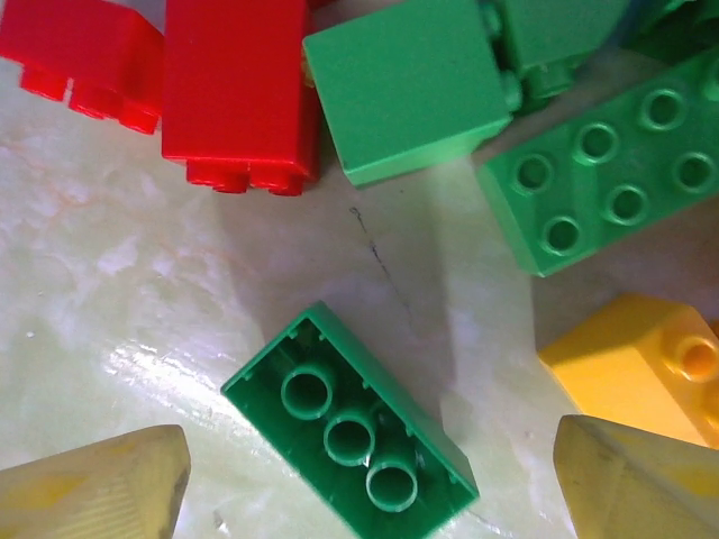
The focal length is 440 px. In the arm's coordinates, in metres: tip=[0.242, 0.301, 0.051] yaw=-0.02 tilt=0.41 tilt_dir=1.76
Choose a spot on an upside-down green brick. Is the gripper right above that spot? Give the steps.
Upside-down green brick: at (352, 434)
Where the gripper would land: (377, 410)
Offset right in the image ≈ -0.007 m
Offset up in the image ≈ -0.007 m
Image right, in the arm's axes = (cos(yaw), sin(yaw)) = (cos(-0.02), sin(-0.02)) = (1.000, -0.020)
Image up, in the arm's axes = (-sin(yaw), cos(yaw)) = (0.020, 1.000)
Move = offset right · image right + offset up · image up = -0.007 · (1.000, -0.020) + (-0.007) · (0.020, 1.000) = (-0.007, -0.007) m
Target = tip + move = (0.242, 0.301) + (-0.007, -0.007) = (0.235, 0.294) m
Length of the move = √((-0.007)² + (-0.007)²) = 0.010 m
Lined up (within 0.02 m)? 0.010 < 0.02, so yes
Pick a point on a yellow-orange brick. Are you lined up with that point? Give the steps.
Yellow-orange brick: at (635, 364)
Where the gripper would land: (377, 410)
Offset right in the image ≈ 0.061 m
Offset up in the image ≈ 0.012 m
Image right, in the arm's axes = (cos(yaw), sin(yaw)) = (cos(-0.02), sin(-0.02)) = (1.000, -0.020)
Image up, in the arm's axes = (-sin(yaw), cos(yaw)) = (0.020, 1.000)
Move = offset right · image right + offset up · image up = 0.061 · (1.000, -0.020) + 0.012 · (0.020, 1.000) = (0.061, 0.011) m
Target = tip + move = (0.242, 0.301) + (0.061, 0.011) = (0.303, 0.312) m
Length of the move = √(0.061² + 0.011²) = 0.062 m
Lined up (within 0.02 m)? 0.062 ≥ 0.02, so no
